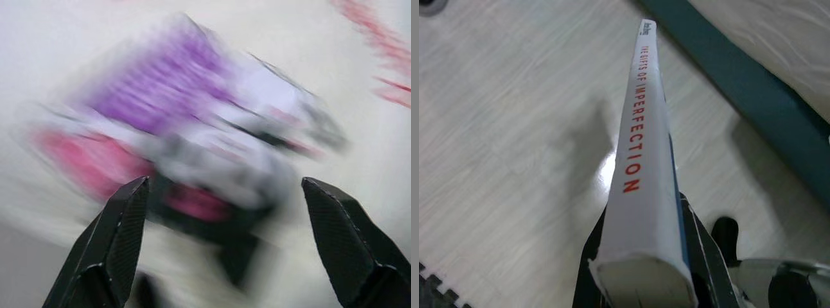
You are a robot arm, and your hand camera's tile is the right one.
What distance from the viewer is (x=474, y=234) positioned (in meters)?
0.61

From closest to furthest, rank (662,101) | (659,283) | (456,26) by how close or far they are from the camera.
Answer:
(659,283)
(662,101)
(456,26)

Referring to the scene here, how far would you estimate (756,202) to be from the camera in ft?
2.29

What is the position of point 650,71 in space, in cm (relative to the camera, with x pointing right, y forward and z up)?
(1.3, 14.5, 4.7)

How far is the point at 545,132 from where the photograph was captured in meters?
0.65

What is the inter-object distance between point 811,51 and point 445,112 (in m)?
0.76

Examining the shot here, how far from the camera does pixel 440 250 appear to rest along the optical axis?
0.60 m

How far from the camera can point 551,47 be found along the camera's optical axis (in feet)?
2.18

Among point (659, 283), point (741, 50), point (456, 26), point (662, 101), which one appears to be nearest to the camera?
point (659, 283)

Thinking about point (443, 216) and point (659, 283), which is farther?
point (443, 216)

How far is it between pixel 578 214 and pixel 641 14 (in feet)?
1.80

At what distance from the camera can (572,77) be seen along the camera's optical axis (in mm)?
667

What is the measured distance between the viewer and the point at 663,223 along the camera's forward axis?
65 mm

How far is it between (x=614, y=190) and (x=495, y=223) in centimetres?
64.8

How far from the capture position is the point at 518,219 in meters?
0.63

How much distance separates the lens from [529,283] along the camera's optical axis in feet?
2.05

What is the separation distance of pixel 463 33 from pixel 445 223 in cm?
46.5

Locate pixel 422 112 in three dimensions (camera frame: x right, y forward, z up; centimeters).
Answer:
(-48.5, 61.7, 10.0)

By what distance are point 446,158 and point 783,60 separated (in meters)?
0.74

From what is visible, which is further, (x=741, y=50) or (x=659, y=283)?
(x=741, y=50)

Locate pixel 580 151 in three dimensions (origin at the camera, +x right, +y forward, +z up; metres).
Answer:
(-0.116, 0.655, 0.007)

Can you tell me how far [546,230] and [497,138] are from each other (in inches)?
10.00

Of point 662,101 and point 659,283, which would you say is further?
point 662,101
